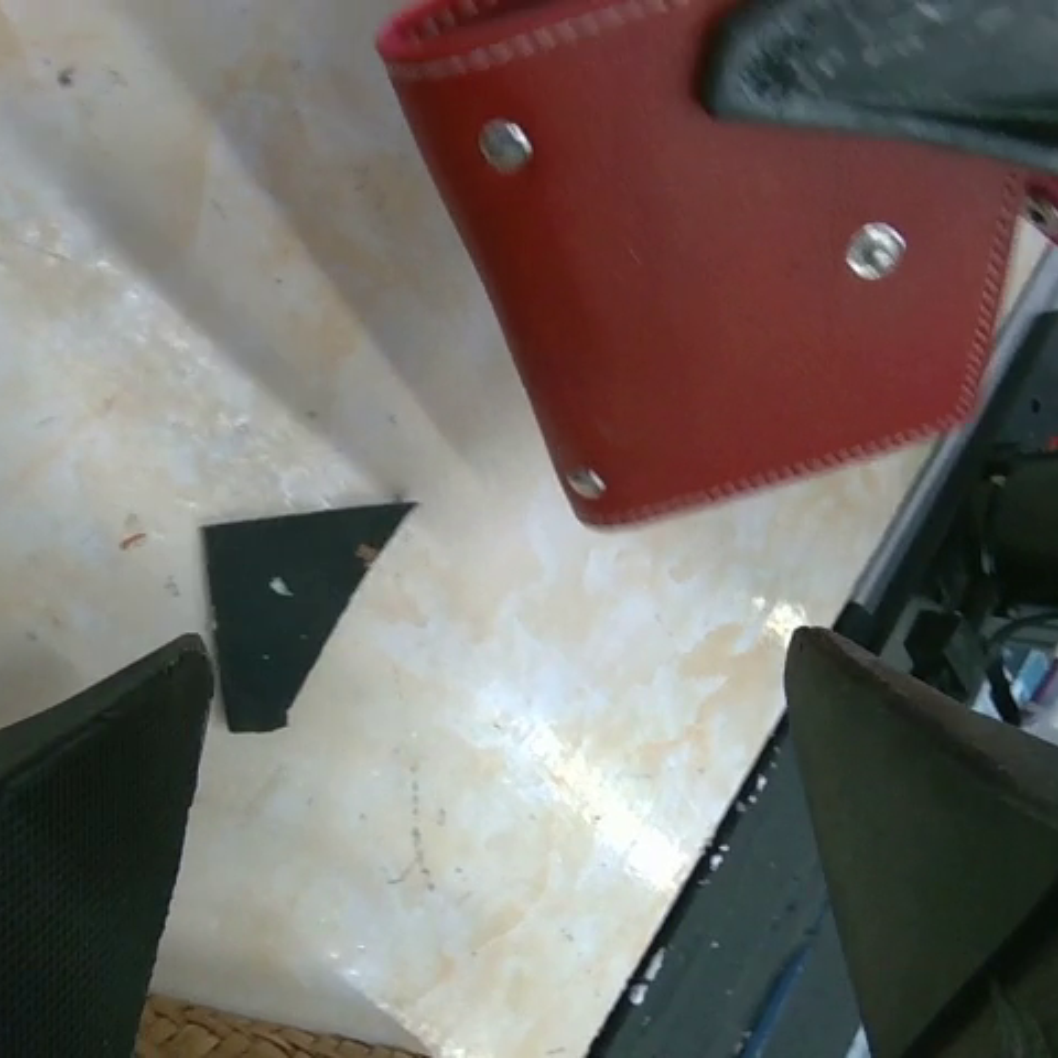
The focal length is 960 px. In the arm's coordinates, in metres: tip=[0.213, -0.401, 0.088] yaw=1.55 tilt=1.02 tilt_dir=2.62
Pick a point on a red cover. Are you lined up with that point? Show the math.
Red cover: at (732, 364)
Where the gripper would land if lowered straight down: (303, 612)
Gap right in the image ≈ 0.044 m
Gap up in the image ≈ 0.048 m
Image right, in the arm's axes = (cos(yaw), sin(yaw)) = (cos(1.55), sin(1.55)) = (0.021, 1.000)
Image up, in the arm's axes = (-sin(yaw), cos(yaw)) = (-1.000, 0.021)
Move = gap right * image right + gap up * image up = 0.044 * (0.021, 1.000) + 0.048 * (-1.000, 0.021) = (-0.047, 0.045) m
Goal = tip + move = (0.213, -0.401) + (-0.047, 0.045) = (0.166, -0.356) m
Distance to move = sqrt((-0.047)^2 + 0.045^2) = 0.065 m
Lined up (within 0.02 m)? 0.065 >= 0.02, so no
